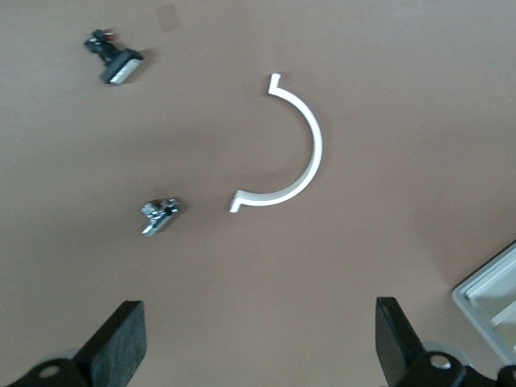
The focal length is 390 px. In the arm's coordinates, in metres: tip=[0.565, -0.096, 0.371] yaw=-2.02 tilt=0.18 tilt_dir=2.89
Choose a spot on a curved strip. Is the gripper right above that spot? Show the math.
Curved strip: pixel (246, 198)
Going straight down, the gripper lands at: (268, 132)
Error right in the picture ≈ -0.033 m
Error up in the picture ≈ -0.088 m
Picture right, in the arm's axes = (cos(yaw), sin(yaw)) = (cos(-2.02), sin(-2.02)) = (-0.434, -0.901)
Picture up, in the arm's axes = (-sin(yaw), cos(yaw)) = (0.901, -0.434)
Move = error right × picture right + error up × picture up = -0.033 × (-0.434, -0.901) + (-0.088) × (0.901, -0.434) = (-0.065, 0.068) m
New position = tip + move = (0.565, -0.096) + (-0.065, 0.068) = (0.500, -0.028) m
Length of the move = √((-0.065)² + 0.068²) = 0.094 m
Lined up (within 0.02 m)? 0.094 ≥ 0.02, so no
